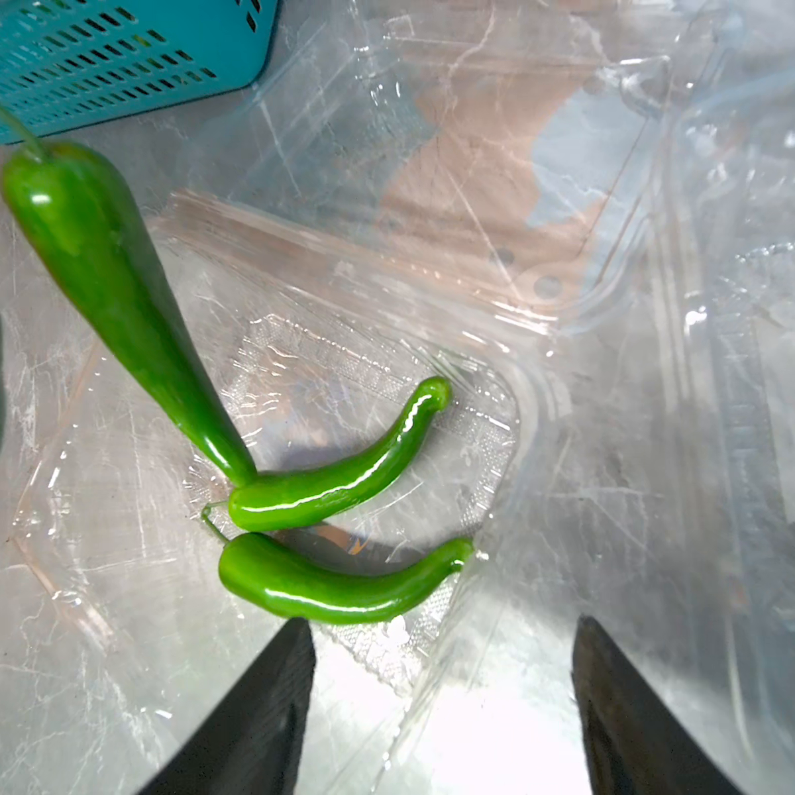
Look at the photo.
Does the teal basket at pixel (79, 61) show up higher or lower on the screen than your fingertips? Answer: higher
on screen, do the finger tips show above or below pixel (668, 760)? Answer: above
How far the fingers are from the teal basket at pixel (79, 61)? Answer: 309 millimetres
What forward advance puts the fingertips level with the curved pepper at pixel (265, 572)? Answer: 59 millimetres
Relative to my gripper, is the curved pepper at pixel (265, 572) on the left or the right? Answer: left
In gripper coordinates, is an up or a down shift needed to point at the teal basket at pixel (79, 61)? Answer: up
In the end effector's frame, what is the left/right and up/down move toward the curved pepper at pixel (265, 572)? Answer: left 67 millimetres, down 45 millimetres
